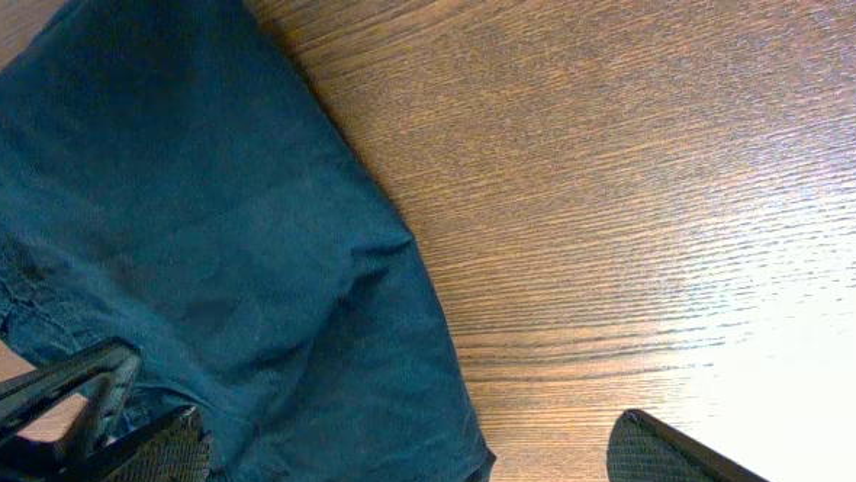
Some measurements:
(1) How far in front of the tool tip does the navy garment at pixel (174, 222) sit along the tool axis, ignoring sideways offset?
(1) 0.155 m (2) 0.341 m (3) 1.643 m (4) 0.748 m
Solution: 1
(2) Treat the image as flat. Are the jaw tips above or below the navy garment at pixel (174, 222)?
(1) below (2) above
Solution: 1
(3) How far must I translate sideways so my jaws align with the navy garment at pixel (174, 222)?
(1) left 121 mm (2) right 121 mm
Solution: 1
